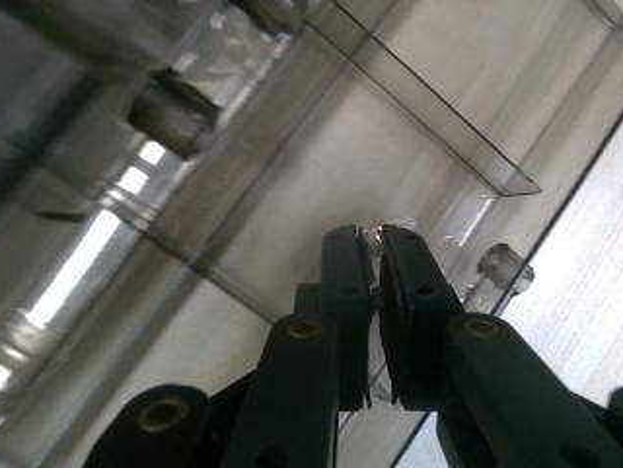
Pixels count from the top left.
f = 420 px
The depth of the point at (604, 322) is 5.5 in.
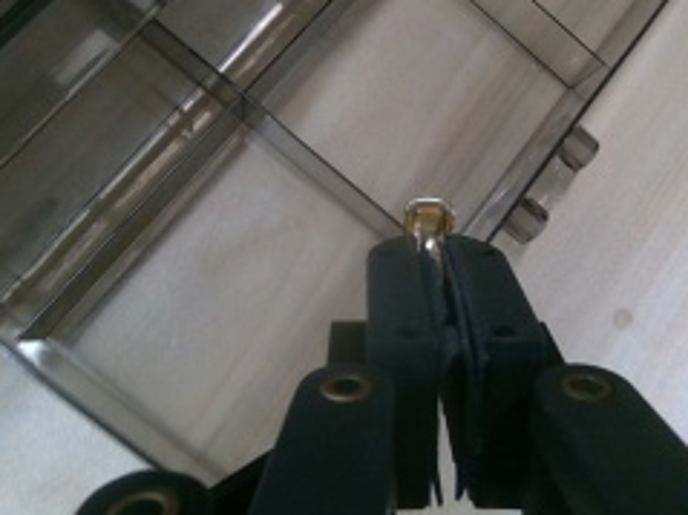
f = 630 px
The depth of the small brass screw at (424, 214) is 5.1 in.
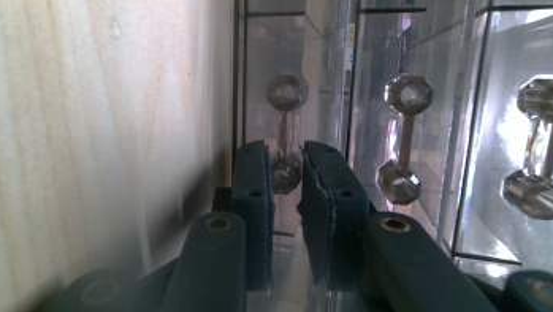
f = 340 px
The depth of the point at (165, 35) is 2.8 in.
